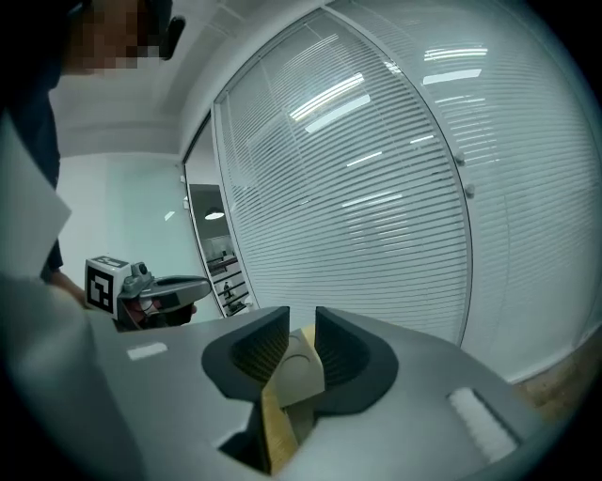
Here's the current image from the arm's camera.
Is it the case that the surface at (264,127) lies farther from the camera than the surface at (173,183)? No.
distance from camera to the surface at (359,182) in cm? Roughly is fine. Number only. 47
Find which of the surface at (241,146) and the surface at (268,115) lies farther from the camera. surface at (241,146)
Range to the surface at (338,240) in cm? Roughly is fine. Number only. 56
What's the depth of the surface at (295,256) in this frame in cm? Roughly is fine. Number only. 69
